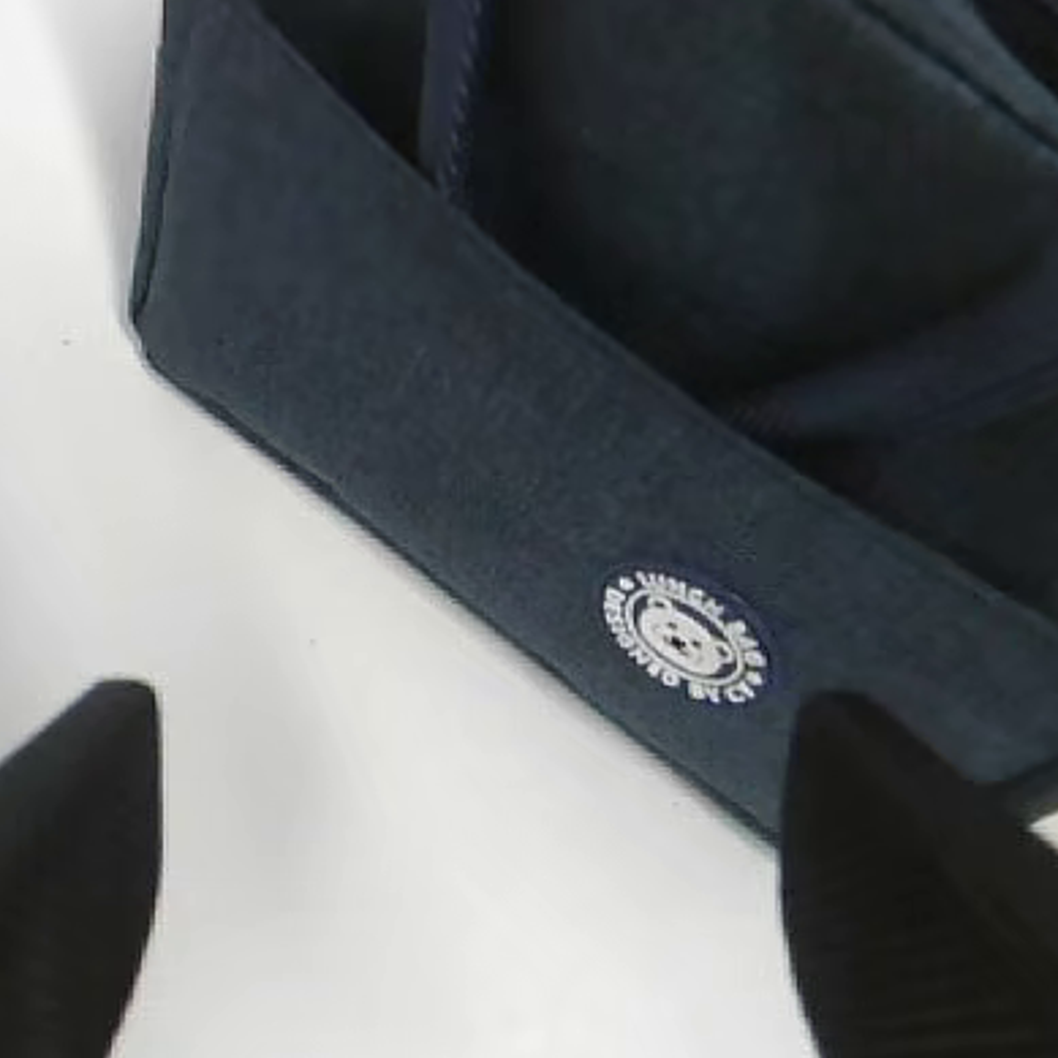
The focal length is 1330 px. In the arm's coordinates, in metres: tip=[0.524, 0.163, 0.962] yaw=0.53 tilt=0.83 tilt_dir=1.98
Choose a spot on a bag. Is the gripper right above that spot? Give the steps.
Bag: pixel (752, 213)
Spot straight below the gripper: (353, 933)
Error right in the image ≈ 0.049 m
Error up in the image ≈ 0.093 m
Image right, in the arm's axes = (cos(yaw), sin(yaw)) = (cos(0.53), sin(0.53)) = (0.863, 0.506)
Image up, in the arm's axes = (-sin(yaw), cos(yaw)) = (-0.506, 0.863)
Move = error right × image right + error up × image up = 0.049 × (0.863, 0.506) + 0.093 × (-0.506, 0.863) = (-0.005, 0.105) m
Target = tip + move = (0.524, 0.163) + (-0.005, 0.105) = (0.519, 0.268) m
Length of the move = √((-0.005)² + 0.105²) = 0.105 m
Lined up (within 0.02 m)? 0.105 ≥ 0.02, so no
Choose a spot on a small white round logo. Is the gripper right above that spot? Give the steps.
Small white round logo: pixel (678, 629)
Spot straight below the gripper: (353, 933)
Error right in the image ≈ 0.058 m
Error up in the image ≈ 0.052 m
Image right, in the arm's axes = (cos(yaw), sin(yaw)) = (cos(0.53), sin(0.53)) = (0.863, 0.506)
Image up, in the arm's axes = (-sin(yaw), cos(yaw)) = (-0.506, 0.863)
Move = error right × image right + error up × image up = 0.058 × (0.863, 0.506) + 0.052 × (-0.506, 0.863) = (0.024, 0.074) m
Target = tip + move = (0.524, 0.163) + (0.024, 0.074) = (0.548, 0.237) m
Length of the move = √(0.024² + 0.074²) = 0.078 m
Lined up (within 0.02 m)? 0.078 ≥ 0.02, so no
